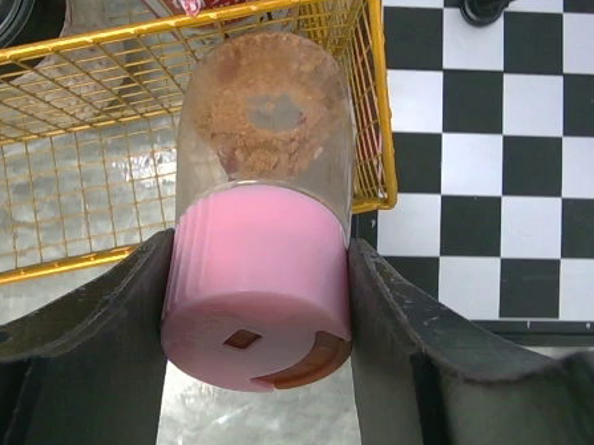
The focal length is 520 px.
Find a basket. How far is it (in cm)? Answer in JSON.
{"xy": [5, 182], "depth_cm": 31.0}
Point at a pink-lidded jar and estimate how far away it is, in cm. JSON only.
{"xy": [257, 311], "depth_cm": 11.7}
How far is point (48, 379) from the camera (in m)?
0.069
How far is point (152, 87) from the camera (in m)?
0.308
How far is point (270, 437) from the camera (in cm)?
31.2
